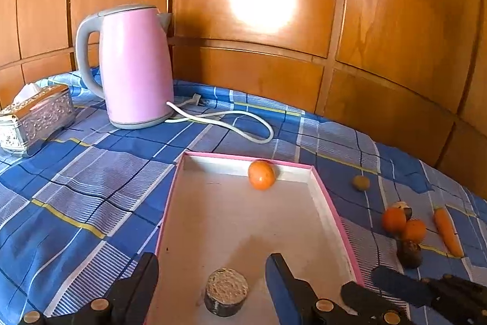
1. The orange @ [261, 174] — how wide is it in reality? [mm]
Around 35 mm.
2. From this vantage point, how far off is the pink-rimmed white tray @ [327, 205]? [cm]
Around 27.2 cm.
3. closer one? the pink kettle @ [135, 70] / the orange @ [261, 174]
The orange.
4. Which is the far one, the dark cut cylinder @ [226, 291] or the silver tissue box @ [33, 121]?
The silver tissue box.
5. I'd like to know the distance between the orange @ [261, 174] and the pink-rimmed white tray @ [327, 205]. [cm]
Around 9.4 cm.
